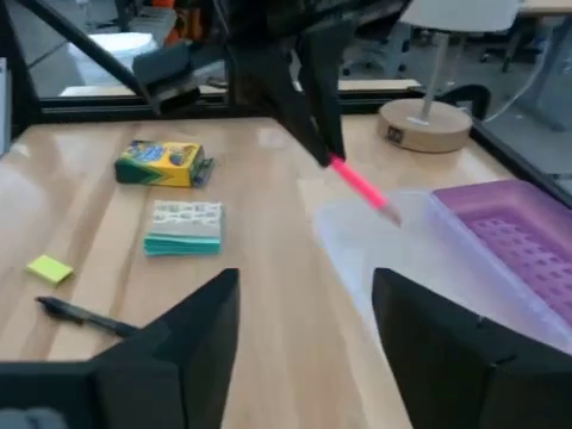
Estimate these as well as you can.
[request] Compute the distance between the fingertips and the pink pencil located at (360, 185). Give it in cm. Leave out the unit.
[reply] 11.2
